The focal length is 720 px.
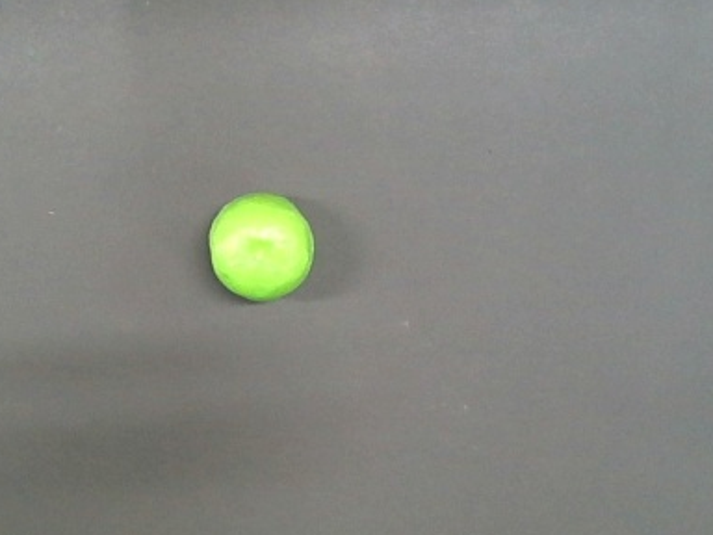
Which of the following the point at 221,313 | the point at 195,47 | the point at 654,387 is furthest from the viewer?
the point at 654,387

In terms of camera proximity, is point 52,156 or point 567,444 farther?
point 567,444

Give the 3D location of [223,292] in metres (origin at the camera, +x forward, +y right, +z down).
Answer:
(0.568, -0.107, 0.020)

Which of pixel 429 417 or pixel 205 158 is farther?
pixel 429 417

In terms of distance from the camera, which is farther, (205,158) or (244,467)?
(244,467)

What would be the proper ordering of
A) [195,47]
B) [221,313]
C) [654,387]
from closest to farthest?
1. [195,47]
2. [221,313]
3. [654,387]

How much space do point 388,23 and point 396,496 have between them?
1.252 ft

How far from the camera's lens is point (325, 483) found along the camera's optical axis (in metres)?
0.60

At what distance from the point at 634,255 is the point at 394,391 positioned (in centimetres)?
21.6

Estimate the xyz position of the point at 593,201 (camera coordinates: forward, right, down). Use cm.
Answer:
(58.0, 18.0, -5.0)

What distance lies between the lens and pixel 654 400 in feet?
2.02

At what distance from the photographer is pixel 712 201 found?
0.59 metres

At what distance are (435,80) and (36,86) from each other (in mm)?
300

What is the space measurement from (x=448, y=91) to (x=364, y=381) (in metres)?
0.23

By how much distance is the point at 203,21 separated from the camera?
531 mm

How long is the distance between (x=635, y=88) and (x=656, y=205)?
0.09 meters

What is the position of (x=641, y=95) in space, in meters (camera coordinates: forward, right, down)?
(0.569, 0.210, -0.127)

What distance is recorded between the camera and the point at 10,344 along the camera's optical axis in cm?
56.1

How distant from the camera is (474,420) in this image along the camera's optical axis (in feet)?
1.99

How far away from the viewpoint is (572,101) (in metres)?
0.56

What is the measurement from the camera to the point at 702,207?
0.59 metres

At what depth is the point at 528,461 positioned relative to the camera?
2.020 feet

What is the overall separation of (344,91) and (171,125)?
0.436 feet
